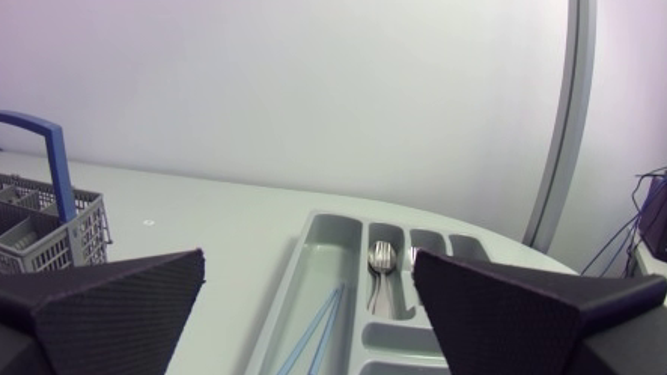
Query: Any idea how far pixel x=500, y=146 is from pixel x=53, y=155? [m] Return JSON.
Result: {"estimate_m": 0.925}
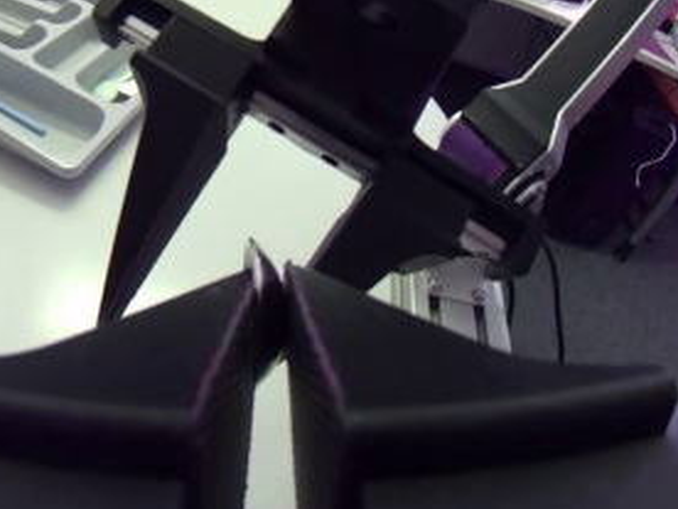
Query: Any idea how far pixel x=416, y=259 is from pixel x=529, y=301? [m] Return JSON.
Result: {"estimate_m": 1.508}
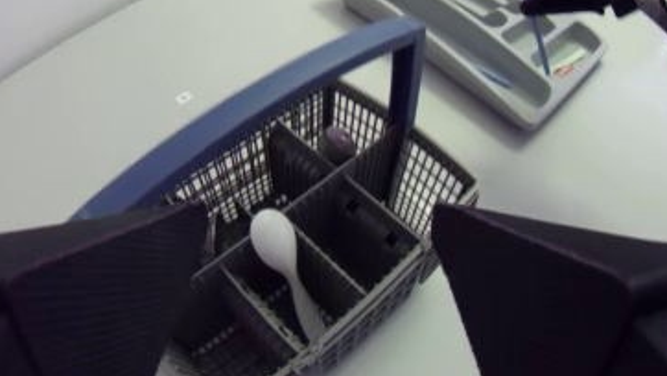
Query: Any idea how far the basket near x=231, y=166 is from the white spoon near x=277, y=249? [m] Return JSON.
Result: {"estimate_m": 0.088}
